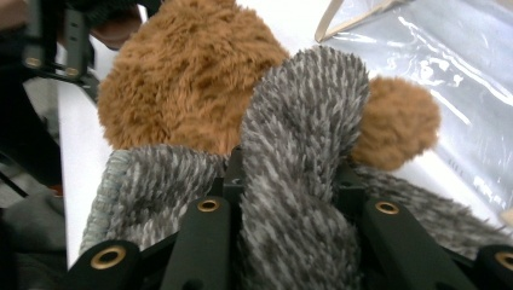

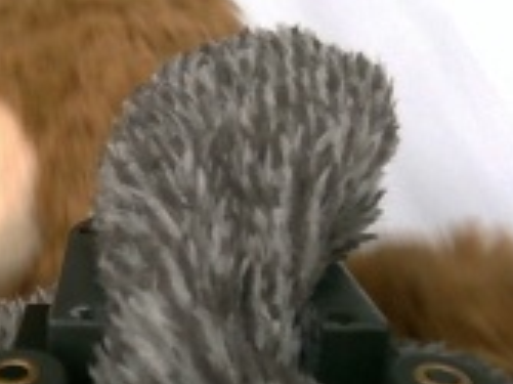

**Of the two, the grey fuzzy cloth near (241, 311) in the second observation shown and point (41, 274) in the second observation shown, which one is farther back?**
point (41, 274) in the second observation shown

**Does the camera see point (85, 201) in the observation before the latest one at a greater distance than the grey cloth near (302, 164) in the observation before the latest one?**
Yes.

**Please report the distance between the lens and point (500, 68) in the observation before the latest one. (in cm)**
25.0

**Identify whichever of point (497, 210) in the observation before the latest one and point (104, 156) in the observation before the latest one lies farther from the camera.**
point (104, 156) in the observation before the latest one

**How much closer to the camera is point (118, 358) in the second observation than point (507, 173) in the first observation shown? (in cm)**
12.5

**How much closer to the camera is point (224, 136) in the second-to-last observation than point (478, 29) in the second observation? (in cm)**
12.5

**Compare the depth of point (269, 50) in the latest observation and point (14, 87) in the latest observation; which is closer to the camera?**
point (269, 50) in the latest observation

